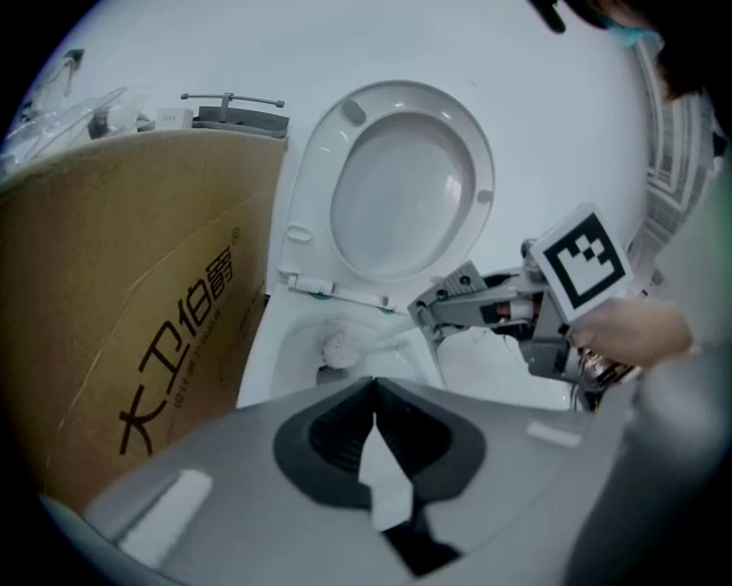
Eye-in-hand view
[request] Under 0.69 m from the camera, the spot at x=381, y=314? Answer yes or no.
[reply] yes
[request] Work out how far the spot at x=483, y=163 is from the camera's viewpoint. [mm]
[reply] 238
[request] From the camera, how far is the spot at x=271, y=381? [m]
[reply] 0.208
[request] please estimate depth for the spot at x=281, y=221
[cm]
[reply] 48.2
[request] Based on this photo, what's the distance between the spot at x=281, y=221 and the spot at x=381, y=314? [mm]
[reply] 417
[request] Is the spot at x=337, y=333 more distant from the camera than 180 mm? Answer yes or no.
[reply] yes
